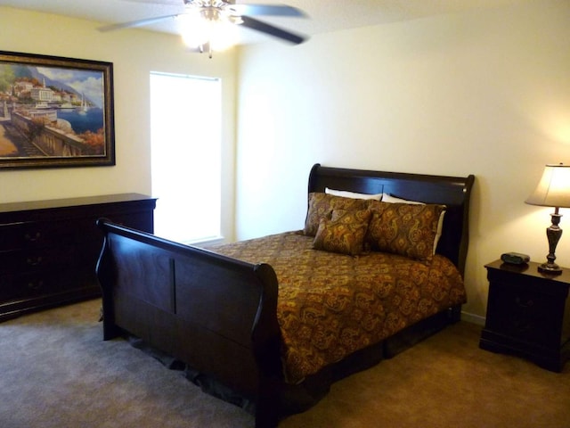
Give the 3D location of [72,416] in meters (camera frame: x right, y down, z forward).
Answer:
(-1.12, 1.07, 2.58)

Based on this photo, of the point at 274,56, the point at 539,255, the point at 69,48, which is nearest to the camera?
the point at 539,255

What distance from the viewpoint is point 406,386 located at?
2.98 meters

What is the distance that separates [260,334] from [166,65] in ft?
11.9

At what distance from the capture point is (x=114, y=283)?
3.46 metres

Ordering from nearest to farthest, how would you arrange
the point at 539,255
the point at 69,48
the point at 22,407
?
the point at 22,407, the point at 539,255, the point at 69,48

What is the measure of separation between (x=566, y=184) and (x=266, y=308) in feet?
7.19

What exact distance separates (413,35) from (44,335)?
3.76 m

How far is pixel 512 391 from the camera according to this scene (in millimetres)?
2961

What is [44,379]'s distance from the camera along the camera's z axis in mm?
2957

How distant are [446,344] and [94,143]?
3.56 meters

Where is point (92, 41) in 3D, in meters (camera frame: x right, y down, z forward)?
(-1.77, -1.58, 4.50)

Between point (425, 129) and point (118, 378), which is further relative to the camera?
point (425, 129)

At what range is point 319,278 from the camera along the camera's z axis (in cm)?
306

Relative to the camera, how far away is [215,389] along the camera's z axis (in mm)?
2824

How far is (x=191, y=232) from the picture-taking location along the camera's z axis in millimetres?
5691

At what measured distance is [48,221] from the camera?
3.94 meters

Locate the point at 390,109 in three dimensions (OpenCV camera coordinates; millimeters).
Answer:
(942, -934, 4379)

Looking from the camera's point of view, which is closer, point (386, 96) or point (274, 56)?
point (386, 96)

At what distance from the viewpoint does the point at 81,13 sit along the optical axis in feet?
13.7

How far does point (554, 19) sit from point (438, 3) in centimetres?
80

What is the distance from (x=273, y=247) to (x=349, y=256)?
0.62 metres

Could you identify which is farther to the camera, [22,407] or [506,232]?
[506,232]
